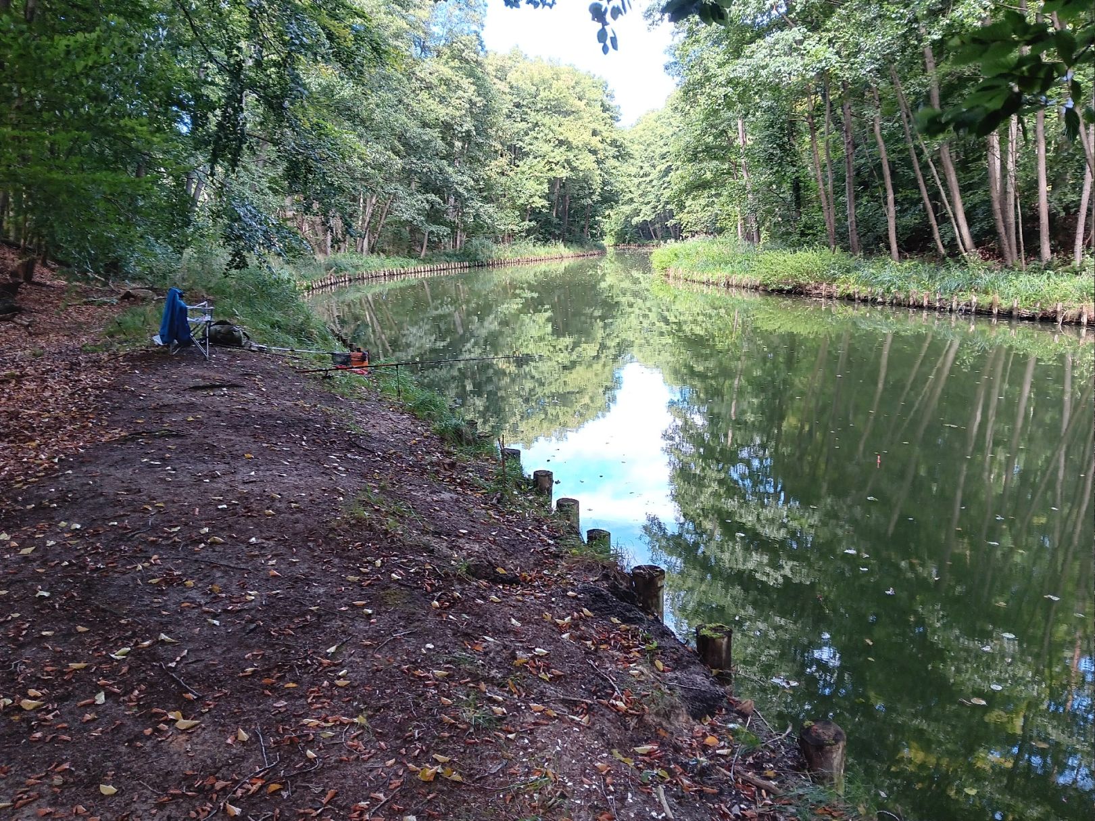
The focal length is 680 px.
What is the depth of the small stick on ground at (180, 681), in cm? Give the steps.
Edges: (160, 664), (199, 697)
Real span ≈ 23.1 cm
Span in pixels = √((199 − 160)² + (697 − 664)²) = 51 px
Distance = focal length × real span ÷ span in pixels = 680 × 23.1 ÷ 51 = 308.0 cm
